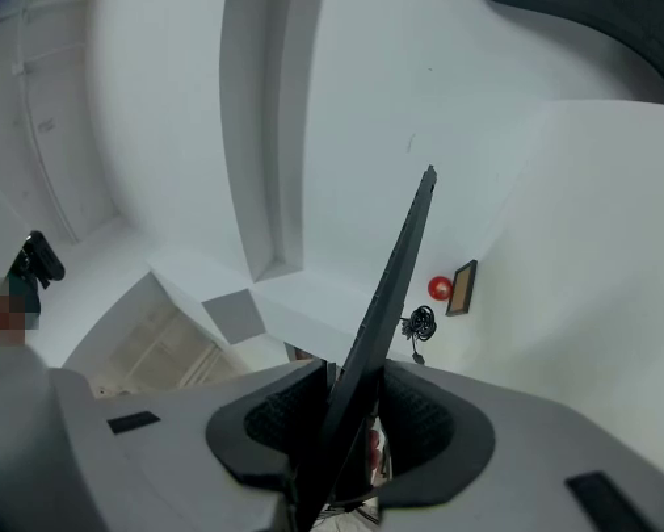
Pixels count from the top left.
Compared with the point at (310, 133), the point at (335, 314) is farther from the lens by 32.5 cm.
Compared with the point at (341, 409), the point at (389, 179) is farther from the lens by 37.0 cm.
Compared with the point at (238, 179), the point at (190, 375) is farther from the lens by 207.5 cm.
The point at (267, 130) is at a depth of 47.8 cm.
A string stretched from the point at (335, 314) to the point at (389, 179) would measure 53.1 cm.
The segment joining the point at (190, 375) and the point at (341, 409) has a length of 388.6 cm.
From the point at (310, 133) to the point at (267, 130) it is 13.6 cm.
